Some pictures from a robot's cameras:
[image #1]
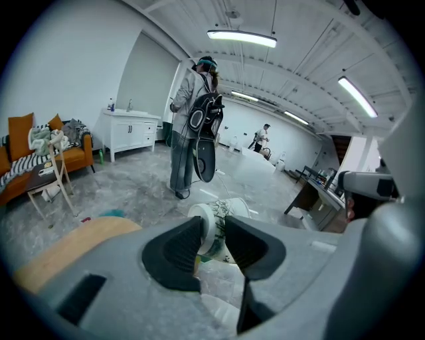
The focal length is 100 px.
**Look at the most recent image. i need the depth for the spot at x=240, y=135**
535 cm

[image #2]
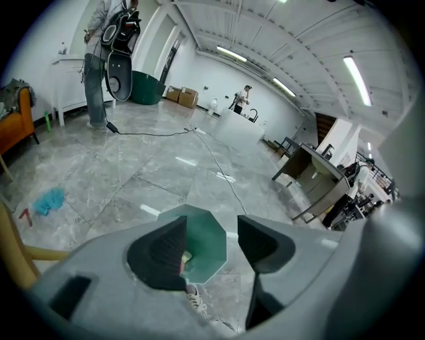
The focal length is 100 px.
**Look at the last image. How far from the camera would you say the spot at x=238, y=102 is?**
331 cm

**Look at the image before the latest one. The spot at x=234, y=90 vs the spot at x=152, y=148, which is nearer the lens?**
the spot at x=152, y=148

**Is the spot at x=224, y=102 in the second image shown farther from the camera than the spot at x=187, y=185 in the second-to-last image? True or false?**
true

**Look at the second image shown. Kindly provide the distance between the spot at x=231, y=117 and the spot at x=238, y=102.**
247 cm

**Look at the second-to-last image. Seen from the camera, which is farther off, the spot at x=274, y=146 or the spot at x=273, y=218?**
the spot at x=274, y=146

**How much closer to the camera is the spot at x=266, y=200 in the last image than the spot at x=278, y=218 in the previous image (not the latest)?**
29 cm

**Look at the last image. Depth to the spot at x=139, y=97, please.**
162 cm

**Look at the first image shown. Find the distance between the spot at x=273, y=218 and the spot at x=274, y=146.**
480 cm

